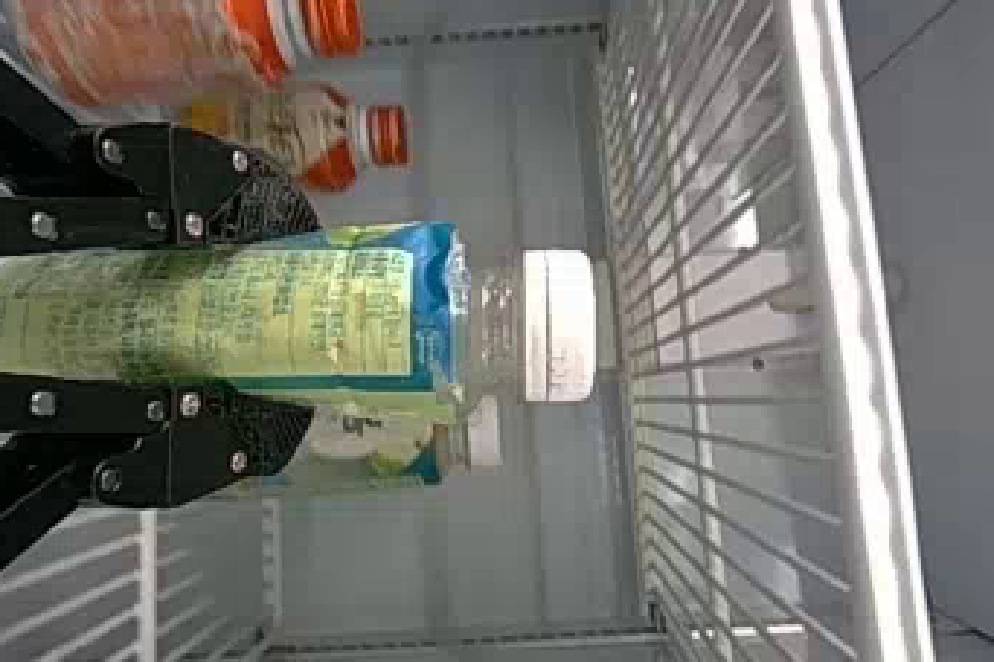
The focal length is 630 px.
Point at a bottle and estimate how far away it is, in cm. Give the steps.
Location: (140, 33)
Endpoints: (18, 34), (361, 34)
Apparent size = 361 - 18 = 343 px
Actual size ≈ 13.1 cm
Distance = focal length · actual size / apparent size = 630 · 13.1 / 343 = 24.1 cm
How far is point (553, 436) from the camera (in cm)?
50.3
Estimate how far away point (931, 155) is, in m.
0.413
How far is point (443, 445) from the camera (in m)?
0.328
